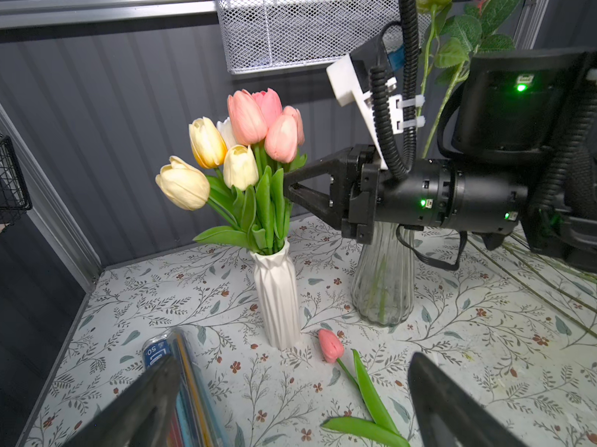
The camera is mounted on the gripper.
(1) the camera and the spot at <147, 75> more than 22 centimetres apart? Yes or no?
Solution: Yes
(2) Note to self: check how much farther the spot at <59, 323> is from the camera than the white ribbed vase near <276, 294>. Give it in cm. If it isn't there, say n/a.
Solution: 15.5 centimetres
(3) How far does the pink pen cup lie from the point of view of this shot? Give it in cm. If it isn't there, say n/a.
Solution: n/a
